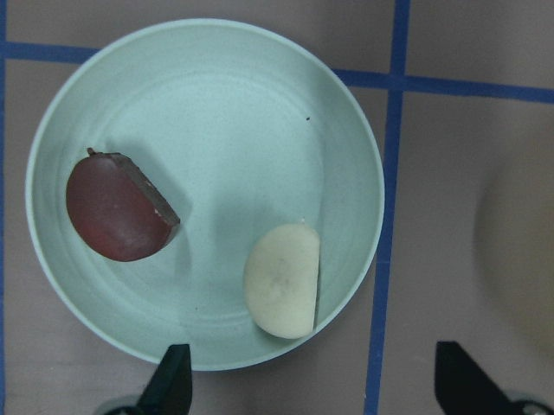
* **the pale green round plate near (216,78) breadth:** 7.8 in.
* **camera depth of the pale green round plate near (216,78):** 9.5 in.
